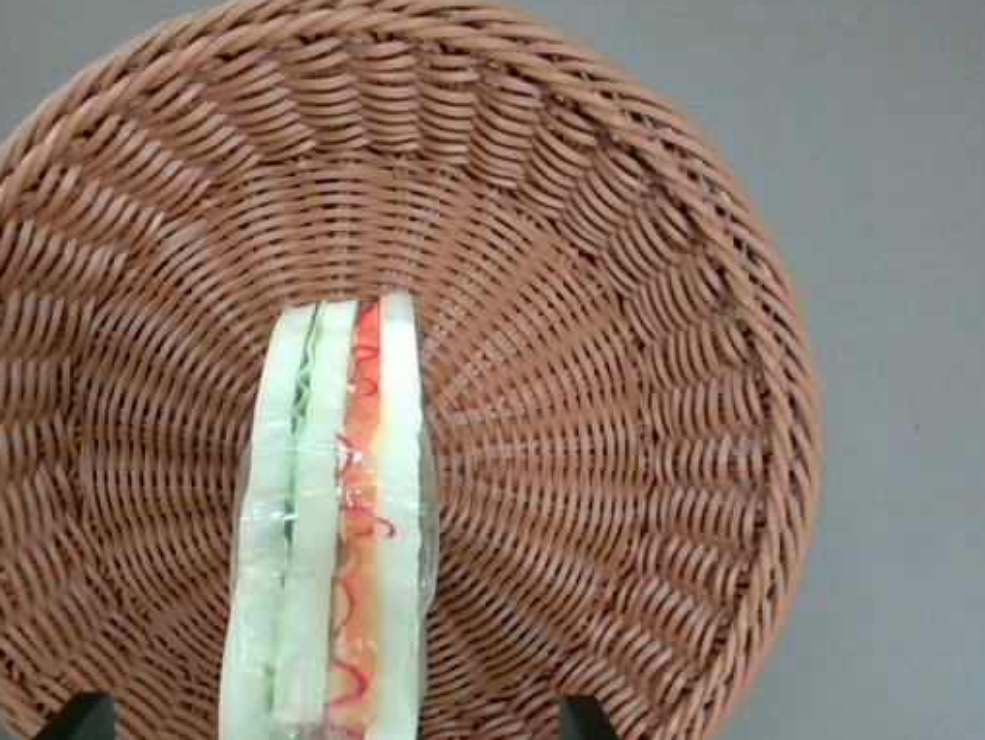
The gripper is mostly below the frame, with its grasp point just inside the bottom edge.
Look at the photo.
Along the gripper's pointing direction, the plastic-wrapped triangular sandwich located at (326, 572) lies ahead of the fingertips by 3.4 cm.
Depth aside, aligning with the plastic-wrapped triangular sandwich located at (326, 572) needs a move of 0.6 cm left and 2.0 cm up.
